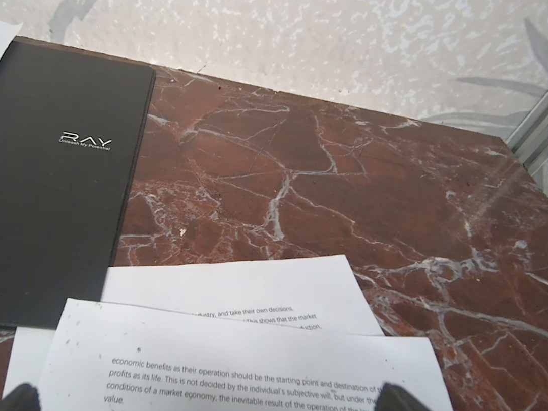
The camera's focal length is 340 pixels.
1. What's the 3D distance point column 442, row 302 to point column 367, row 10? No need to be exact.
12 in
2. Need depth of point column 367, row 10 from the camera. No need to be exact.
Looks like 16 in.
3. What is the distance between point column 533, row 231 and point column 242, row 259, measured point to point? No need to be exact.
11 in
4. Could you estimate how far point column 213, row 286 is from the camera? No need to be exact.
The depth is 8 in.
